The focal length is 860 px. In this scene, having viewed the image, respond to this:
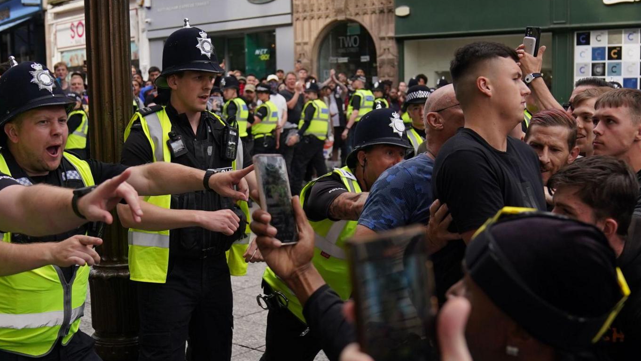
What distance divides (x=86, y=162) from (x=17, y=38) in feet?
128

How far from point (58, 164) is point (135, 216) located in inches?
42.8

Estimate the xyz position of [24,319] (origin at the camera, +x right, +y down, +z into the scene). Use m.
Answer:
(-1.14, 0.54, 3.37)

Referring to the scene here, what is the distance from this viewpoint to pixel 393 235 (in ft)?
4.18

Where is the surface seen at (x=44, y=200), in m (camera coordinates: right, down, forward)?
(-0.90, 0.07, 2.86)

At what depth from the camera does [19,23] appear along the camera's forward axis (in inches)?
1514

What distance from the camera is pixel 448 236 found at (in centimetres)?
344

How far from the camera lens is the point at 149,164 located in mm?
3860

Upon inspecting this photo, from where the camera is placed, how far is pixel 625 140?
15.3 feet

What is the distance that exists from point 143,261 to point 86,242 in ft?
4.65

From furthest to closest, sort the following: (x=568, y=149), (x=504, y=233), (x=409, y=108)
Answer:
(x=409, y=108) → (x=568, y=149) → (x=504, y=233)

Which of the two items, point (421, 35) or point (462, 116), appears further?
point (421, 35)

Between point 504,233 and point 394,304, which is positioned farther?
point 504,233

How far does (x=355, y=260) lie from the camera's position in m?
1.22

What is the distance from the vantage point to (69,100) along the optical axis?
12.6ft

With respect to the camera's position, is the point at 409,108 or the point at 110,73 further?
the point at 409,108

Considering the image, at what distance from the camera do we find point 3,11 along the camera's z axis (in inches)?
1544

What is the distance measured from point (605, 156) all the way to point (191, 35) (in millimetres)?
2431

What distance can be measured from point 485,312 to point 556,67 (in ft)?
66.2

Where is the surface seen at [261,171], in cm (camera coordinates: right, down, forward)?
(-16, -2, 231)

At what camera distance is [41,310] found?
3.42m

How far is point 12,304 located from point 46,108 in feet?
2.75

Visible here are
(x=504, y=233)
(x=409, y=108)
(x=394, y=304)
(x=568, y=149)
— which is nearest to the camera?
(x=394, y=304)
